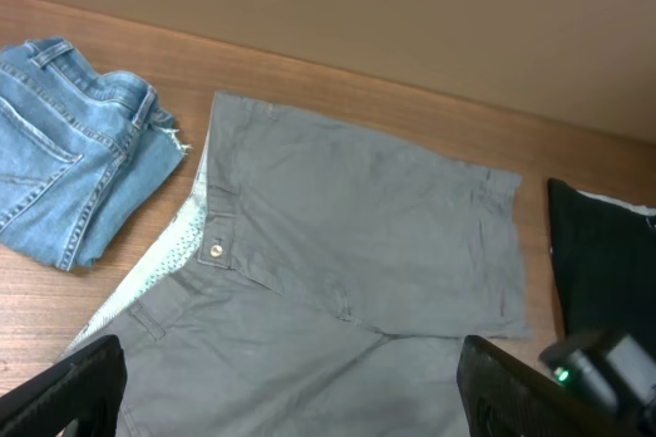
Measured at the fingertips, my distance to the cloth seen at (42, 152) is 445 mm.
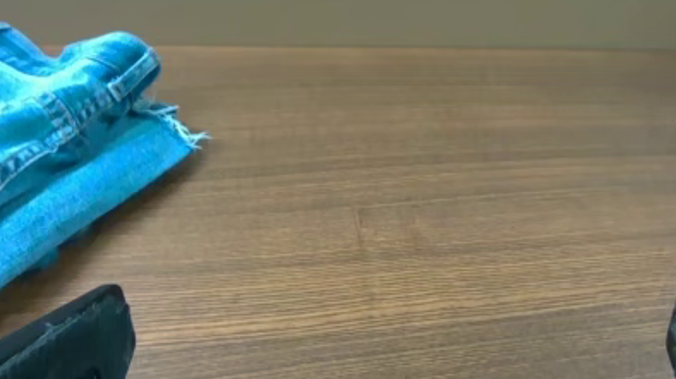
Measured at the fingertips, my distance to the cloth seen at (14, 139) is 317 mm.
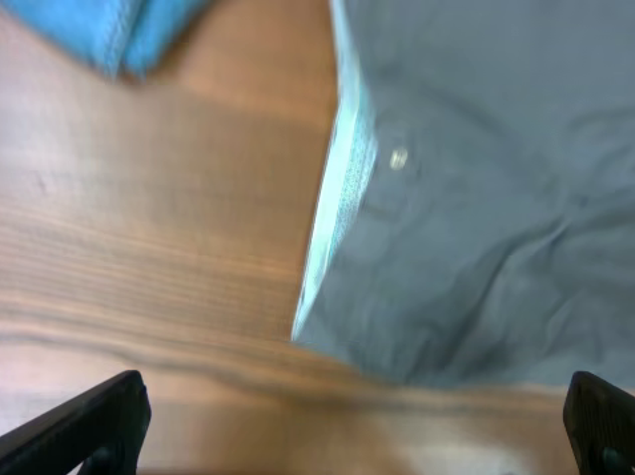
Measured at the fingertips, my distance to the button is 364 mm.
